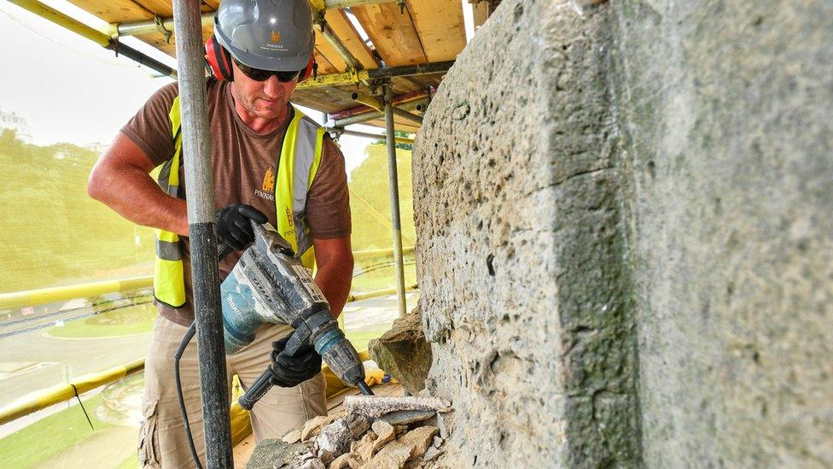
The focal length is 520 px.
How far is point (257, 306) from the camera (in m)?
1.161
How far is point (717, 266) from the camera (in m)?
0.463
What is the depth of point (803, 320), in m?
0.419
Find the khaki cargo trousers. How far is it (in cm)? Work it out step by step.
Location: (241, 364)
Endpoints: (142, 405), (324, 383)
Size in the image = √((324 - 142)² + (405 - 383)²) = 183 px
Real size ≈ 49.2 cm
Distance = focal length · real size / size in the image = 520 · 49.2 / 183 = 139.8 cm
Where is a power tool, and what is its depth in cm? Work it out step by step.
Location: (282, 303)
Endpoints: (241, 257), (365, 394)
Size in the image = √((365 - 241)² + (394 - 257)²) = 185 px
Real size ≈ 40.0 cm
Distance = focal length · real size / size in the image = 520 · 40.0 / 185 = 112.4 cm
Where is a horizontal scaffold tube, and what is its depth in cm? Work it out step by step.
Location: (378, 74)
Endpoints: (298, 85), (453, 64)
Size in the image = √((453 - 298)² + (85 - 64)²) = 156 px
Real size ≈ 71.7 cm
Distance = focal length · real size / size in the image = 520 · 71.7 / 156 = 239.0 cm
